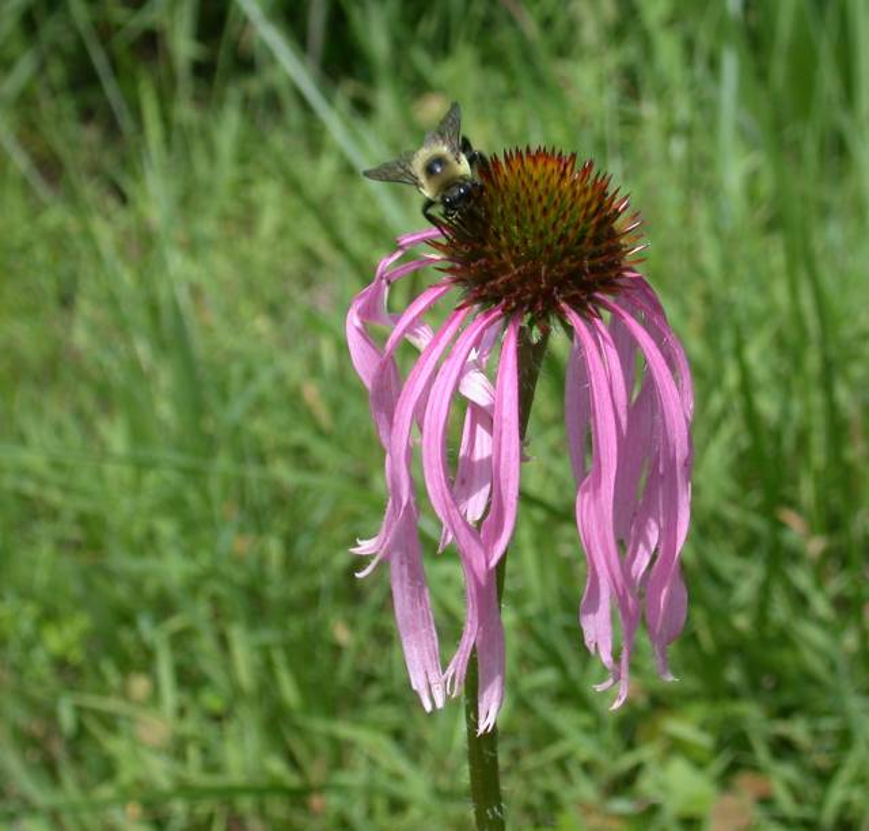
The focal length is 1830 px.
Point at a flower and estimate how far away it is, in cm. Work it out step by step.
Pixel: (607, 414)
Edges: (493, 724), (518, 150)
Size in pixels = sqrt((518 - 493)^2 + (724 - 150)^2) = 575 px
Actual size ≈ 7.6 cm
Depth = focal length * actual size / size in pixels = 1830 * 7.6 / 575 = 24.2 cm
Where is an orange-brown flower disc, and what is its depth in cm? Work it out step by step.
Pixel: (539, 235)
Edges: (431, 243), (637, 224)
Size in pixels = sqrt((637 - 431)^2 + (243 - 224)^2) = 207 px
Actual size ≈ 2.9 cm
Depth = focal length * actual size / size in pixels = 1830 * 2.9 / 207 = 25.6 cm
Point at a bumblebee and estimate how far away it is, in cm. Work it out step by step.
Pixel: (439, 169)
Edges: (378, 181), (471, 145)
Size in pixels = sqrt((471 - 378)^2 + (181 - 145)^2) = 100 px
Actual size ≈ 1.4 cm
Depth = focal length * actual size / size in pixels = 1830 * 1.4 / 100 = 25.6 cm
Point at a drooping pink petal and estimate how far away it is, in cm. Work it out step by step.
Pixel: (603, 485)
Edges: (592, 319), (619, 705)
Size in pixels = sqrt((619 - 592)^2 + (705 - 319)^2) = 387 px
Actual size ≈ 4.9 cm
Depth = focal length * actual size / size in pixels = 1830 * 4.9 / 387 = 23.2 cm
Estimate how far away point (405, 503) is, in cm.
22.7
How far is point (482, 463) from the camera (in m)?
0.244
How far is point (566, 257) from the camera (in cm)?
25.1
